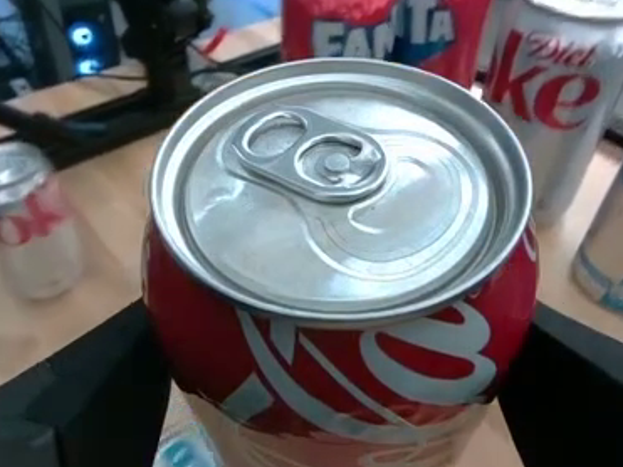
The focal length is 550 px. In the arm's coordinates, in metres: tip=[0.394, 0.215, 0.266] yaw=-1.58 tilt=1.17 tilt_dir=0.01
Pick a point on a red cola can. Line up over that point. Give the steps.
Red cola can: at (345, 266)
Spot straight below the gripper: (348, 321)
Offset right in the image ≈ -0.002 m
Offset up in the image ≈ -0.017 m, after correcting for the viewing angle (in raw pixels, the point is above the landing spot)
Image right, in the arm's axes = (cos(yaw), sin(yaw)) = (cos(-1.58), sin(-1.58)) = (-0.009, -1.000)
Image up, in the arm's axes = (-sin(yaw), cos(yaw)) = (1.000, -0.009)
Move = offset right × image right + offset up × image up = -0.002 × (-0.009, -1.000) + (-0.017) × (1.000, -0.009) = (-0.017, 0.002) m
Goal = tip + move = (0.394, 0.215) + (-0.017, 0.002) = (0.377, 0.217) m
Length of the move = √((-0.017)² + 0.002²) = 0.017 m
Lined up to begin with (within 0.02 m)? 0.017 < 0.02, so yes
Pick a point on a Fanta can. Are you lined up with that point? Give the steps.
Fanta can: at (336, 4)
Spot straight below the gripper: (348, 321)
Offset right in the image ≈ 0.009 m, after correcting for the viewing angle (in raw pixels, the point is left of the landing spot)
Offset up in the image ≈ 0.214 m
Image right, in the arm's axes = (cos(yaw), sin(yaw)) = (cos(-1.58), sin(-1.58)) = (-0.009, -1.000)
Image up, in the arm's axes = (-sin(yaw), cos(yaw)) = (1.000, -0.009)
Move = offset right × image right + offset up × image up = 0.009 × (-0.009, -1.000) + 0.214 × (1.000, -0.009) = (0.214, -0.011) m
Goal = tip + move = (0.394, 0.215) + (0.214, -0.011) = (0.608, 0.204) m
Length of the move = √(0.214² + (-0.011)²) = 0.214 m
Lined up (within 0.02 m)? 0.214 ≥ 0.02, so no
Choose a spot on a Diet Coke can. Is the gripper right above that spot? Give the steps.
Diet Coke can: at (566, 81)
Spot straight below the gripper: (348, 321)
Offset right in the image ≈ 0.113 m
Offset up in the image ≈ 0.162 m
Image right, in the arm's axes = (cos(yaw), sin(yaw)) = (cos(-1.58), sin(-1.58)) = (-0.009, -1.000)
Image up, in the arm's axes = (-sin(yaw), cos(yaw)) = (1.000, -0.009)
Move = offset right × image right + offset up × image up = 0.113 × (-0.009, -1.000) + 0.162 × (1.000, -0.009) = (0.161, -0.114) m
Goal = tip + move = (0.394, 0.215) + (0.161, -0.114) = (0.555, 0.101) m
Length of the move = √(0.161² + (-0.114)²) = 0.197 m
Lined up (within 0.02 m)? 0.197 ≥ 0.02, so no
